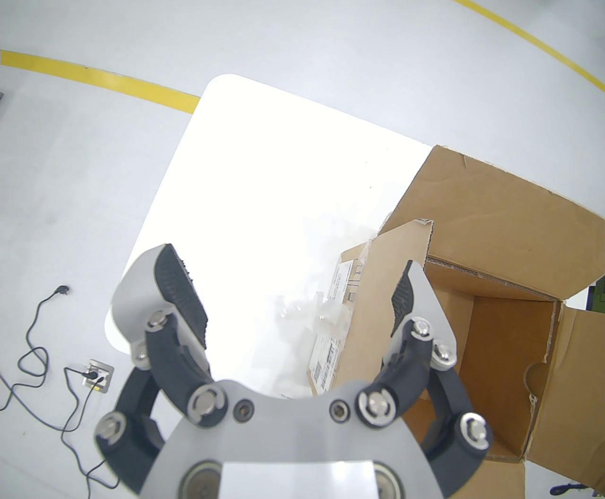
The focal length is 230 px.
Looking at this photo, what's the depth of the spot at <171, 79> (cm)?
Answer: 114.8
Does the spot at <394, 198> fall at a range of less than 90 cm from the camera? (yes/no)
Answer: yes
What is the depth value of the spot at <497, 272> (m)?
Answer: 0.280
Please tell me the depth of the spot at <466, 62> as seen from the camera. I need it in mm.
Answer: 1354
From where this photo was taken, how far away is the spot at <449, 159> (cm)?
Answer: 20.6
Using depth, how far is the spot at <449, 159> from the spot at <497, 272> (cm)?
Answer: 17.9
